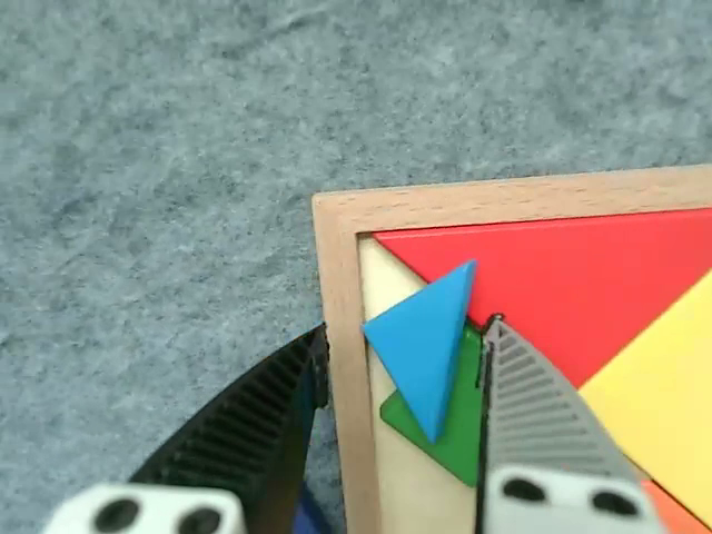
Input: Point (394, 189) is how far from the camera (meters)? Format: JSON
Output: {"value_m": 0.125}
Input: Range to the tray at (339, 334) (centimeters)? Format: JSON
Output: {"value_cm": 13.3}
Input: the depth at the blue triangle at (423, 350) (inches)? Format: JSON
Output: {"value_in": 5.0}
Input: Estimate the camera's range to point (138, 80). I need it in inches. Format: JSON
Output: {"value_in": 4.9}
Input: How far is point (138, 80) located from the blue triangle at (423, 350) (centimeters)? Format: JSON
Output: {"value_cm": 9.8}
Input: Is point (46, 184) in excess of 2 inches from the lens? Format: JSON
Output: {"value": true}
